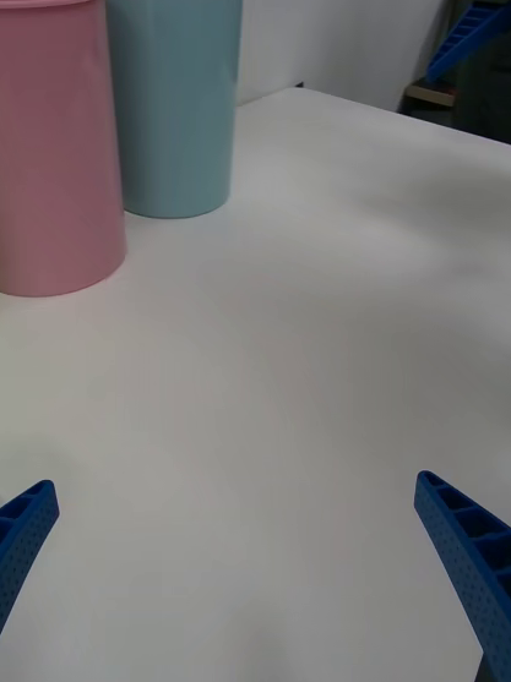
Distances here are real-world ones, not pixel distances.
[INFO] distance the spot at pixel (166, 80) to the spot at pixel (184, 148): 6.7 centimeters.
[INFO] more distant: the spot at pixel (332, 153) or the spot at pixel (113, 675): The spot at pixel (332, 153).
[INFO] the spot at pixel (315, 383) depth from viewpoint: 36.8 centimeters.
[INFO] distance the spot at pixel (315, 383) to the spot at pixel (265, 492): 10.4 centimeters.
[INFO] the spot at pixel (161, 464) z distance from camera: 30.3 centimeters.
